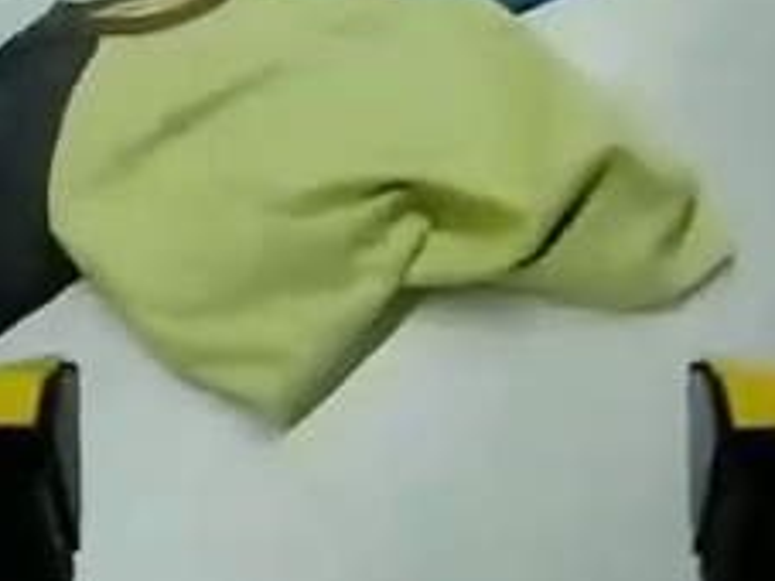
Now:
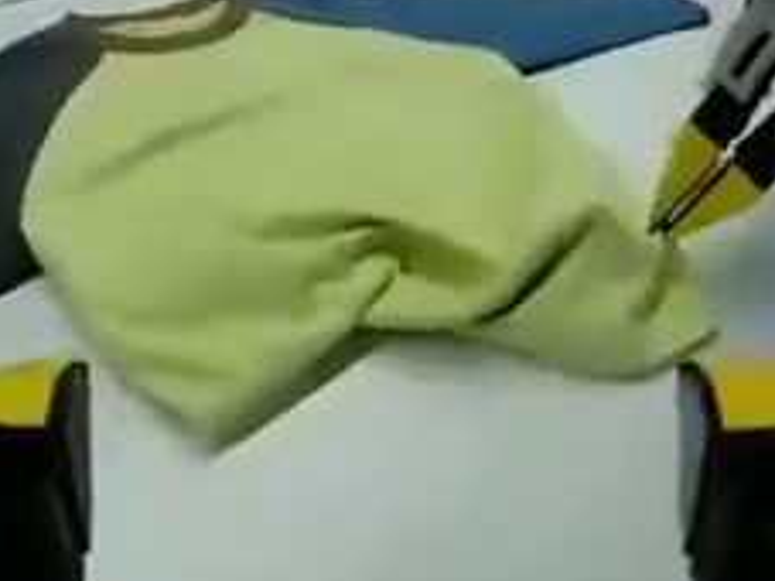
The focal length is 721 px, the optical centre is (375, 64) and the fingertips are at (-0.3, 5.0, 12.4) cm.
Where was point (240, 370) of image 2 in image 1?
[294, 348]
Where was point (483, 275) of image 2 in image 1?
[511, 224]
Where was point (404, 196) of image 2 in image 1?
[423, 153]
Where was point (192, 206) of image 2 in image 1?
[217, 189]
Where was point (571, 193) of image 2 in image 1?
[587, 134]
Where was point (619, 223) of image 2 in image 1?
[636, 160]
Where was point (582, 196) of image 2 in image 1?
[597, 136]
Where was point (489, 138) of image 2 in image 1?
[495, 84]
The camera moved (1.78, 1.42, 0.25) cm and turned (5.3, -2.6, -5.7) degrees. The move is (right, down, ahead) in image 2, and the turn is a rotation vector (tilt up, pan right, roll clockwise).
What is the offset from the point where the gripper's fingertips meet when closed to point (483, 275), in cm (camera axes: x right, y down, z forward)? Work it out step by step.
In image 1: (511, 224)
Lens distortion: small
Without the rotation = (511, 224) rotated by (-5.3, 2.6, 5.7) degrees = (529, 312)
Parallax in x = 529 - 483 = 46 px
Pixels from centre = 529 - 375 = 154 px
Depth = (focal length * move right - pixels from centre * move ahead) / parallax = (721 * 1.78 - 154 * 0.25) / 46 = (1283.38 - 38.5) / 46 = 1244.88 / 46 = 27.1 cm
Right of the camera: about 4.2 cm
Down from the camera: about 8.2 cm
Offset = (right, down, depth) - fingertips = (4.2, 8.2, 27.1) - (-0.3, 5.0, 12.4) = (4.5, 3.2, 14.7) cm
Between the fingers? no
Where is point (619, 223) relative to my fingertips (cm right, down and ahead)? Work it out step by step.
In image 1: (636, 160)
Lens distortion: large, but it mostly cancels out here
Without the rotation = (636, 160) rotated by (-5.3, 2.6, 5.7) degrees = (664, 259)
Parallax in x = 664 - 619 = 45 px
Pixels from centre = 664 - 375 = 289 px
Depth = (focal length * move right - pixels from centre * move ahead) / parallax = (721 * 1.78 - 289 * 0.25) / 45 = (1283.38 - 72.25) / 45 = 1211.13 / 45 = 26.9 cm
Right of the camera: about 9.6 cm
Down from the camera: about 6.3 cm
Offset = (right, down, depth) - fingertips = (9.6, 6.3, 26.9) - (-0.3, 5.0, 12.4) = (9.9, 1.3, 14.5) cm
Between the fingers? no
